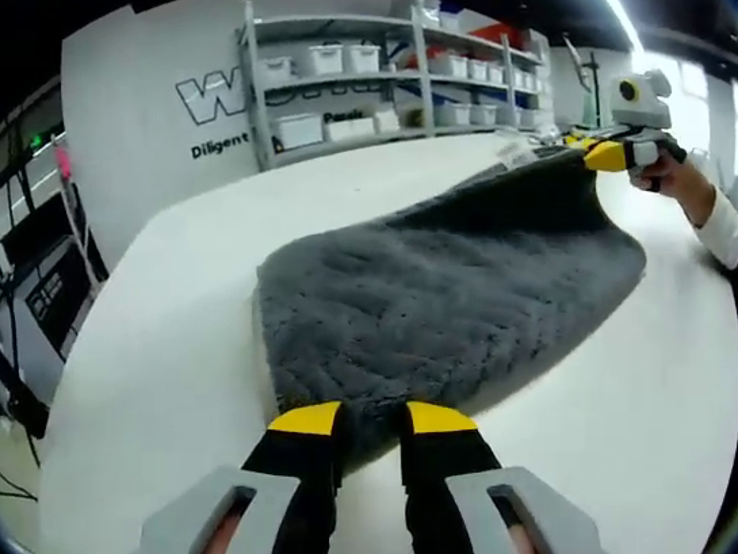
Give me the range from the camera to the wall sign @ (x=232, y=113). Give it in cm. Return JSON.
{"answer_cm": 202.3}
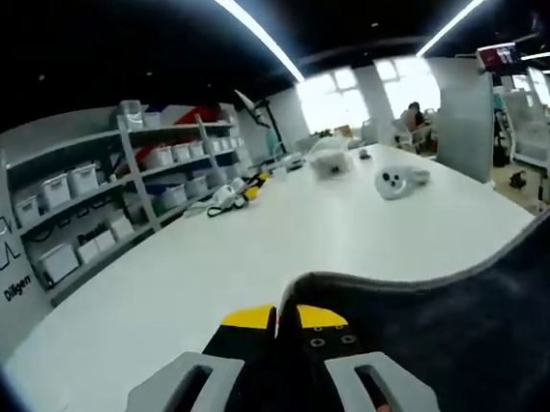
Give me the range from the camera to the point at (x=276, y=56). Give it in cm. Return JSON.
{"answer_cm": 291.7}
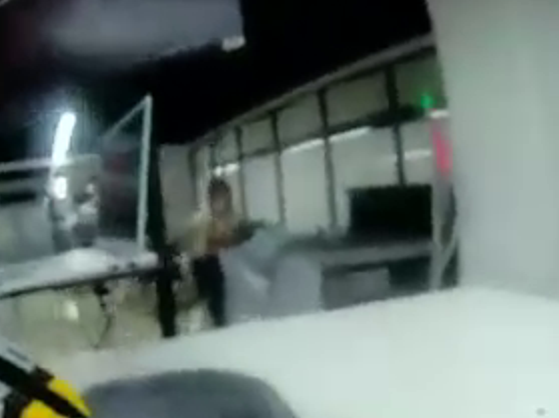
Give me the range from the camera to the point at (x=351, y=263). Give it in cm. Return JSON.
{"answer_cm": 231.2}
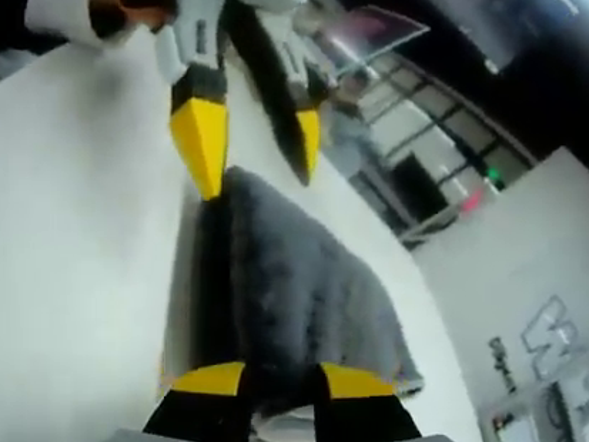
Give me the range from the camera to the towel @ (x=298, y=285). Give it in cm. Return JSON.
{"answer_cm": 17.1}
